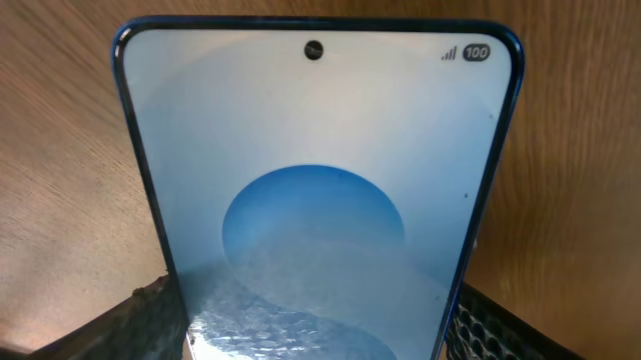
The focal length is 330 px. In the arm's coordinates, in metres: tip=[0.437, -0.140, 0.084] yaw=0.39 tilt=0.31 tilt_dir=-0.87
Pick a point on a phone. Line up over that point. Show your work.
Phone: at (318, 124)
Spot straight below the gripper: (317, 295)
Offset right in the picture ≈ 0.001 m
Offset up in the picture ≈ 0.055 m
Picture right, in the arm's axes = (cos(yaw), sin(yaw)) = (cos(0.39), sin(0.39)) = (0.925, 0.380)
Picture up, in the arm's axes = (-sin(yaw), cos(yaw)) = (-0.380, 0.925)
Move = offset right × picture right + offset up × picture up = 0.001 × (0.925, 0.380) + 0.055 × (-0.380, 0.925) = (-0.020, 0.051) m
New position = tip + move = (0.437, -0.140) + (-0.020, 0.051) = (0.417, -0.089) m
Length of the move = √((-0.020)² + 0.051²) = 0.055 m
Lined up before moving (within 0.02 m)? 0.055 ≥ 0.02, so no
